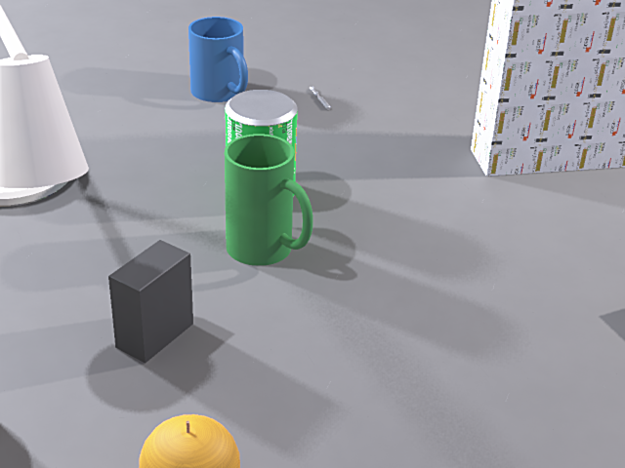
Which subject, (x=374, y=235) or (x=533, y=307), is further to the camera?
(x=374, y=235)

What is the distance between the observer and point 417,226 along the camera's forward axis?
108.1 cm

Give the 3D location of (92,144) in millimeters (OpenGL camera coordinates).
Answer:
(-255, 103, -1195)

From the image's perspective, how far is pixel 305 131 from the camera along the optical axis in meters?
1.24

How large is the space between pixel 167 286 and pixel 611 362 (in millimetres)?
398

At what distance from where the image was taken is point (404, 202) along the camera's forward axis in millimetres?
1118

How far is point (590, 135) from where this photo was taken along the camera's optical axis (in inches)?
45.62

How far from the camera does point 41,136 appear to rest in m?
0.77

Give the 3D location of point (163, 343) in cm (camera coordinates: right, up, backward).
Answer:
(-13.1, -9.7, -90.8)

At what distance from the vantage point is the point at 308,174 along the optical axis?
1159mm

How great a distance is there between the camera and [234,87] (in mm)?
1269

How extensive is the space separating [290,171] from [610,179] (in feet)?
1.34

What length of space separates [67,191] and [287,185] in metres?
0.28

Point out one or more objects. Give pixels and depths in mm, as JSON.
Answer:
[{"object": "mug", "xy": [217, 58], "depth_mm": 1256}]

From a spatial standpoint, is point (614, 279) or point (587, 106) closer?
point (614, 279)

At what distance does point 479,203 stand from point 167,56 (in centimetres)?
50.8

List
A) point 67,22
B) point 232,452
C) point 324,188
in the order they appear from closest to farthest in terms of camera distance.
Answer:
point 232,452, point 324,188, point 67,22

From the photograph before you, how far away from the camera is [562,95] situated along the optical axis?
3.680 feet
